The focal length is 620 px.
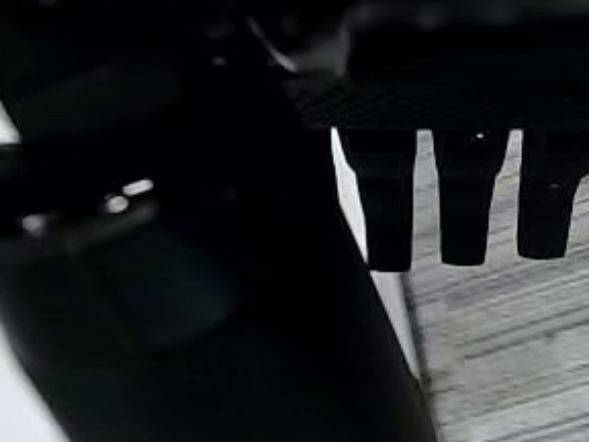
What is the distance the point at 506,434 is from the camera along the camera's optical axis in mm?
590

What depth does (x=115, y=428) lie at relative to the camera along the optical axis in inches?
2.67

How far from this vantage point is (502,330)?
0.631 m

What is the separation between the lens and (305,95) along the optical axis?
7.4 centimetres

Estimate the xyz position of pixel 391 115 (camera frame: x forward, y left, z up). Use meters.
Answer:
(0.076, -0.012, 0.013)

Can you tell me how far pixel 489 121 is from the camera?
7.6 cm

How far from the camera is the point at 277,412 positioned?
6.6cm

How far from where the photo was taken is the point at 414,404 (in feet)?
0.253

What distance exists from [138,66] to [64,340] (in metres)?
0.027

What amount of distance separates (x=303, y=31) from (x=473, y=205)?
12.6cm

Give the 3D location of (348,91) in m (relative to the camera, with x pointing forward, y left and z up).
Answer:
(0.072, -0.006, 0.015)

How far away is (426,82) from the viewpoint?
2.75 inches

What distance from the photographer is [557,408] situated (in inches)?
22.78

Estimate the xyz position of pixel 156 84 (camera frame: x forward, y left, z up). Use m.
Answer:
(0.061, 0.012, 0.012)
